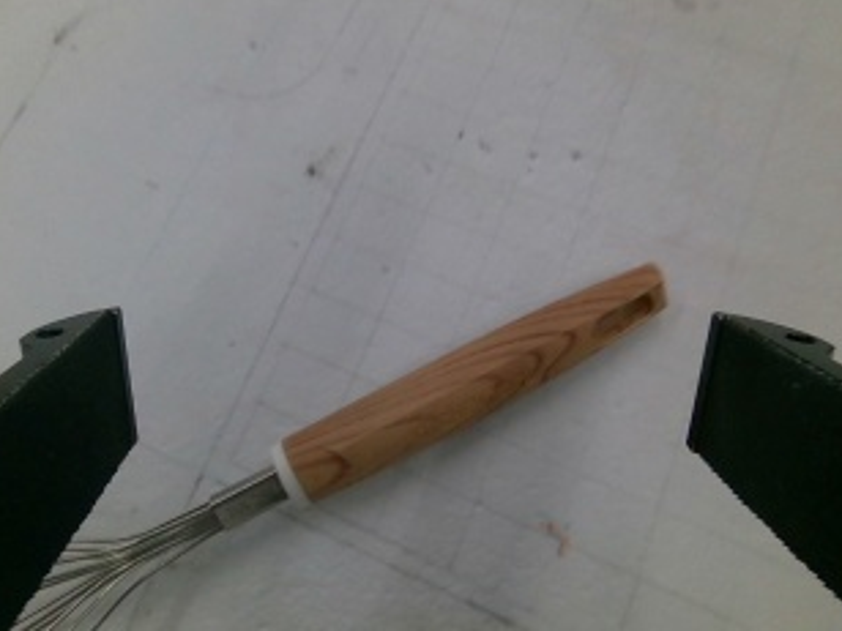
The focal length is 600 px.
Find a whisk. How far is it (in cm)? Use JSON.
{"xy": [457, 391], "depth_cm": 16.0}
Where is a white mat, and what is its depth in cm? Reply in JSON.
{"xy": [184, 140], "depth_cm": 20.9}
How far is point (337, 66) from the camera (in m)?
0.214
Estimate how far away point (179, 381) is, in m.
0.184
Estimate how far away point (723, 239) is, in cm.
18.5
